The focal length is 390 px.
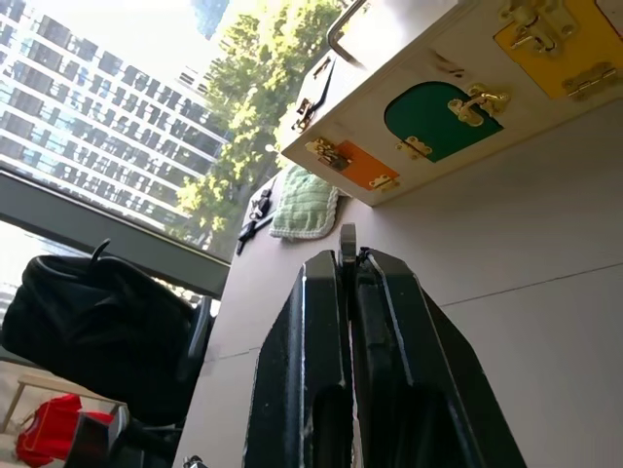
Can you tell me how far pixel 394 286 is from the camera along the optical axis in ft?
0.241

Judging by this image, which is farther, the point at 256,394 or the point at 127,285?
the point at 127,285

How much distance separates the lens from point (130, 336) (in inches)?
33.00

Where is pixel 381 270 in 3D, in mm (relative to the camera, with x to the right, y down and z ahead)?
(15, 7, 79)

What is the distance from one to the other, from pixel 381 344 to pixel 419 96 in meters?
0.258

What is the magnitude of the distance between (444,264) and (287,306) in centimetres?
27.6

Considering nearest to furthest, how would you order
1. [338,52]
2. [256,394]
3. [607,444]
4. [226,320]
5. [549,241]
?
1. [256,394]
2. [607,444]
3. [549,241]
4. [338,52]
5. [226,320]

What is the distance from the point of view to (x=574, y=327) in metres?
0.223

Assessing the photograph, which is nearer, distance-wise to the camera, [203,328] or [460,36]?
[460,36]

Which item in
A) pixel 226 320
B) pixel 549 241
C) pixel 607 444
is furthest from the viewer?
pixel 226 320

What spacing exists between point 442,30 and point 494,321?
19.2 cm

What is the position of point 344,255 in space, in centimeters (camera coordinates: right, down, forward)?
(0.9, 0.5, 9.2)

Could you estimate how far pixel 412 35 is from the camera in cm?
24.8

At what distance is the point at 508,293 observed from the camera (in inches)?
10.43

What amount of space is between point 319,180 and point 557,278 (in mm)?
336

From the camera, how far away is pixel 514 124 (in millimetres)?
285

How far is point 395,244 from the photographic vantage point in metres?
0.385

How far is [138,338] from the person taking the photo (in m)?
0.849

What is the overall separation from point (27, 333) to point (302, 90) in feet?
2.629

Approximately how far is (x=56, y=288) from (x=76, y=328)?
9.3 cm

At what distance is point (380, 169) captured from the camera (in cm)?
38.3

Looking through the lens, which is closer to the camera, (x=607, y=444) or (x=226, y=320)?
(x=607, y=444)

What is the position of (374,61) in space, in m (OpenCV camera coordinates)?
(0.049, -0.126, 0.280)
